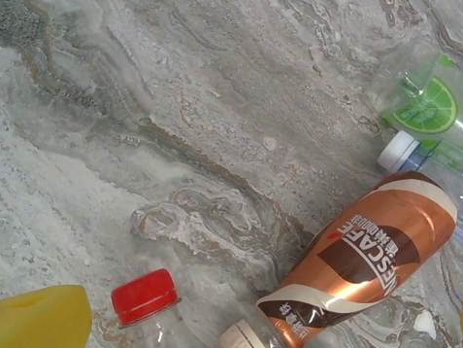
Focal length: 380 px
Input: Coming at the red-capped bottle at (149, 303) from the side nearest the gripper: is that from the left or right in the image?
Output: Right.
Input: If I'm looking into the lens and want the red-capped bottle at (149, 303) moved next to the brown bottle at (362, 265), do I move it to my left or right?
Output: Left.
